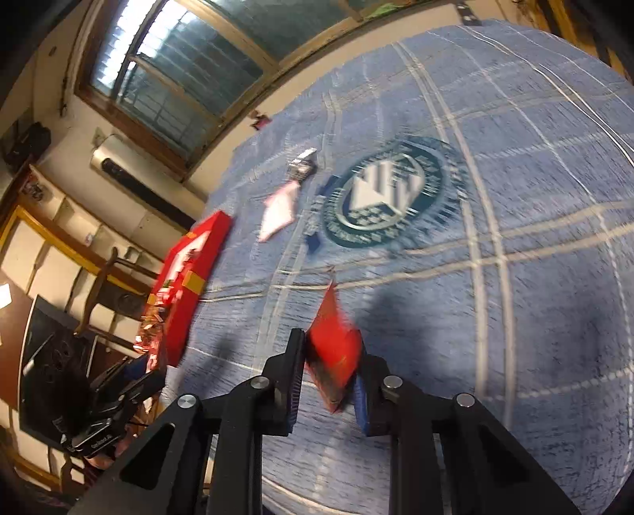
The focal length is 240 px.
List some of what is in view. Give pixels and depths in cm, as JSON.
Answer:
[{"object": "small red packet", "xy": [335, 349], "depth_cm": 10.3}]

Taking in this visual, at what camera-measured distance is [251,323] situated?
0.211 meters

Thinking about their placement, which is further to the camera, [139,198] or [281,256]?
[139,198]

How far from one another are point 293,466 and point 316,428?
28mm

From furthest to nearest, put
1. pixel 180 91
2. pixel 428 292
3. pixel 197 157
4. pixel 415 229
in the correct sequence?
1. pixel 197 157
2. pixel 180 91
3. pixel 415 229
4. pixel 428 292

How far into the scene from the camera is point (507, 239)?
10.3cm

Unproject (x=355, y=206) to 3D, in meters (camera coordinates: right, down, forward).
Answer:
(0.027, -0.056, 0.199)

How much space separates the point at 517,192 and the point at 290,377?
6.29 inches

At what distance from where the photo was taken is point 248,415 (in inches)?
2.51

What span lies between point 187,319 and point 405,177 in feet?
1.036

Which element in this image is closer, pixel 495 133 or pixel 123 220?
pixel 495 133

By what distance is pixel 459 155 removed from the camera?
15.1 cm

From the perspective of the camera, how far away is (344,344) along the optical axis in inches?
3.97

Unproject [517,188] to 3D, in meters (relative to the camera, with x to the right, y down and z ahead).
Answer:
(0.120, -0.052, 0.108)

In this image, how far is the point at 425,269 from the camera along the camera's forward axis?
0.131m

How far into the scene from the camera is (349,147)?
0.850 feet

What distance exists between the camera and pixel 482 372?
3.36 inches

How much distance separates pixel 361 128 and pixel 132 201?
7.463 feet
